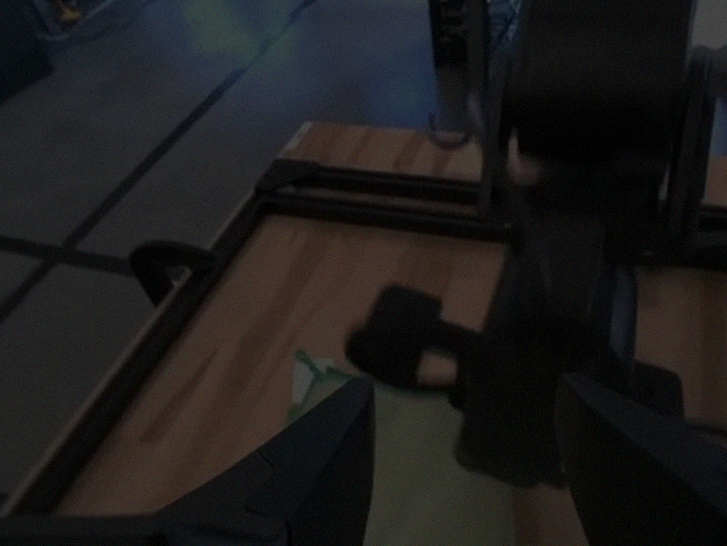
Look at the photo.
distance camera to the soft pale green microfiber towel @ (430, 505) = 43.2 centimetres
